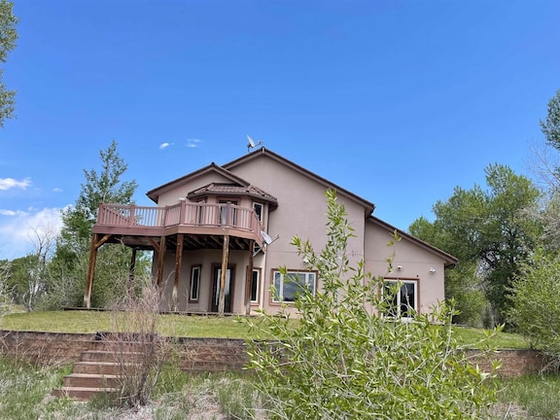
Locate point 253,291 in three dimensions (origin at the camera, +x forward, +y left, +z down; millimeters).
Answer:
(19544, 1161, 3516)

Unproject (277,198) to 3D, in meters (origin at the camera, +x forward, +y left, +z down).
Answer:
(20.66, 0.11, -0.51)

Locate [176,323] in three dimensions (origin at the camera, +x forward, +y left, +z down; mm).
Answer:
(9230, 2120, 2318)

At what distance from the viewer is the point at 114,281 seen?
20.4 meters

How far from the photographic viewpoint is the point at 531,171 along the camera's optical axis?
20667 millimetres

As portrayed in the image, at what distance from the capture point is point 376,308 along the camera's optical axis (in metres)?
3.19

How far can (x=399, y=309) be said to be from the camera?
310 centimetres

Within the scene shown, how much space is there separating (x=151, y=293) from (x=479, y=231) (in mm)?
32994

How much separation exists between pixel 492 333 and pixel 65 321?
1319 centimetres

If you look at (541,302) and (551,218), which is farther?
(551,218)

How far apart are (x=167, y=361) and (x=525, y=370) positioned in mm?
8245

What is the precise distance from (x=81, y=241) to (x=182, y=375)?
23388 millimetres

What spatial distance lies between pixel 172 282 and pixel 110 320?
12466mm

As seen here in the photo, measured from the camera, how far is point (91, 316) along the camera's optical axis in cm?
1495

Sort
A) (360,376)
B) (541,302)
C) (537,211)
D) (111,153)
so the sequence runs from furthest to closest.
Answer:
(111,153) → (537,211) → (541,302) → (360,376)

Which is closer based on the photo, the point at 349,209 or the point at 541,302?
the point at 541,302

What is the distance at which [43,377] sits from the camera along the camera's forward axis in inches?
326

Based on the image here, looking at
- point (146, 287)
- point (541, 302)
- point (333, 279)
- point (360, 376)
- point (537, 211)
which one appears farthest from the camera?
point (537, 211)

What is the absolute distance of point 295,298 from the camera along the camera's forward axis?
3.38m

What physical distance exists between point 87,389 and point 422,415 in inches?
272

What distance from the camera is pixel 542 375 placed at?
33.4 ft

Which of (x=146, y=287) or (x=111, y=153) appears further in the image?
(x=111, y=153)

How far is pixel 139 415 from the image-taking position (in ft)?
21.7
